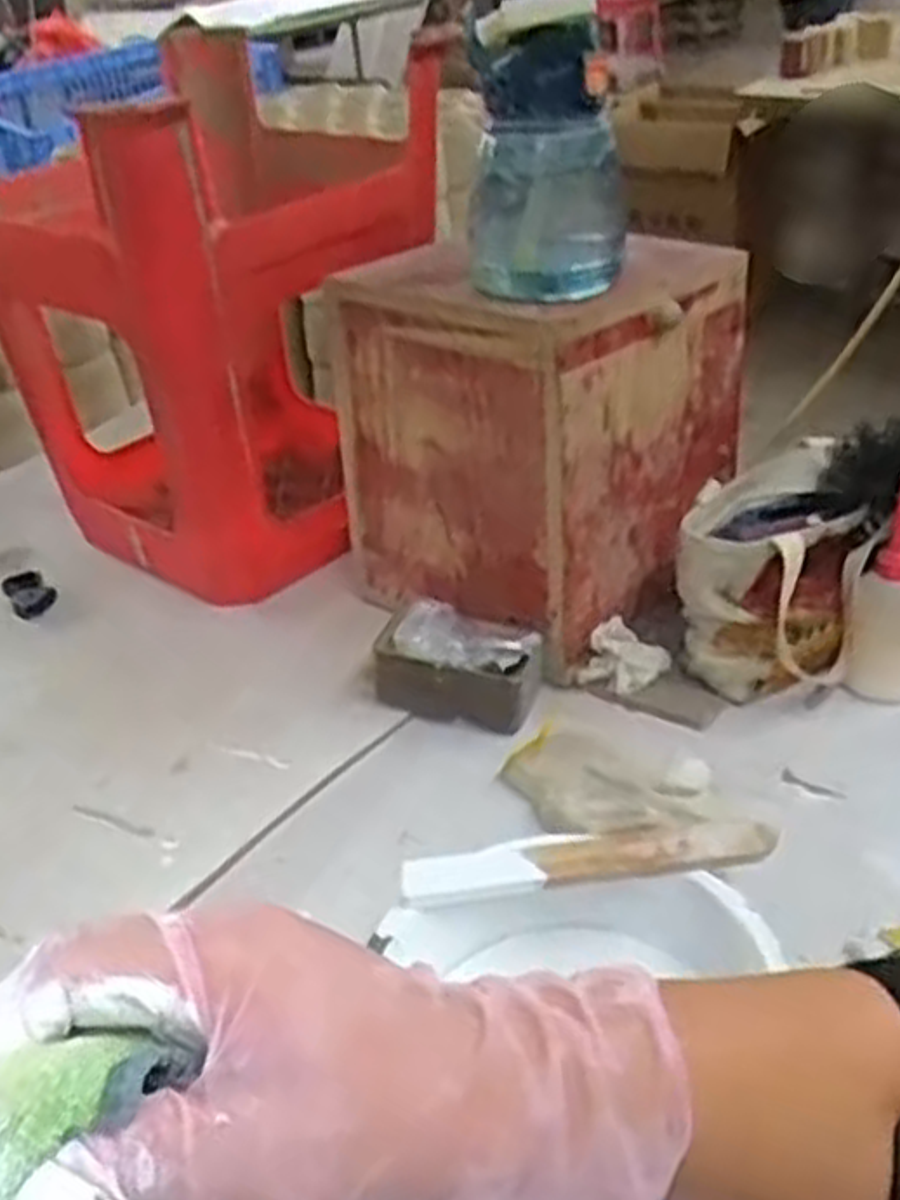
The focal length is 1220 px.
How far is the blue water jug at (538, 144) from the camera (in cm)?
89.1
